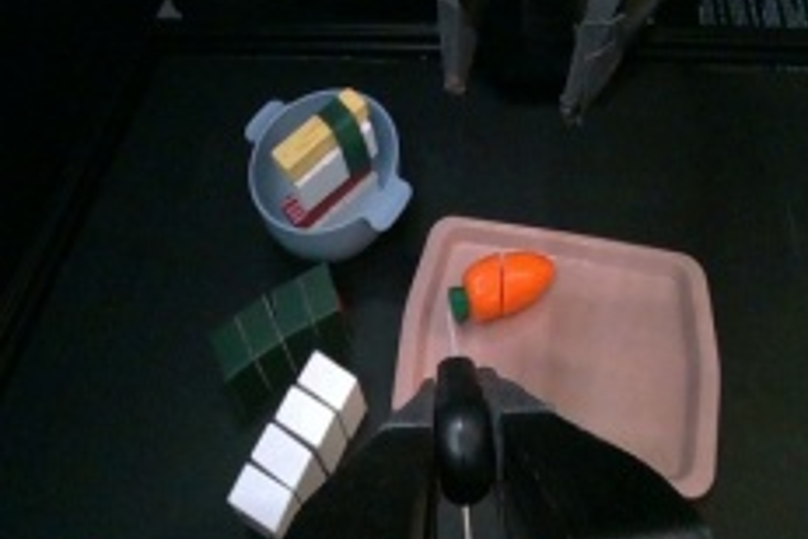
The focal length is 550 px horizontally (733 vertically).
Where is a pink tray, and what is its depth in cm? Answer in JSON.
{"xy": [620, 344], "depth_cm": 39.3}
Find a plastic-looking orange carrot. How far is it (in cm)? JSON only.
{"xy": [498, 285], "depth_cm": 38.6}
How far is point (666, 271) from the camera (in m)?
0.411
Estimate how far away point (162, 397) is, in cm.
40.5
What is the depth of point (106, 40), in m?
0.529
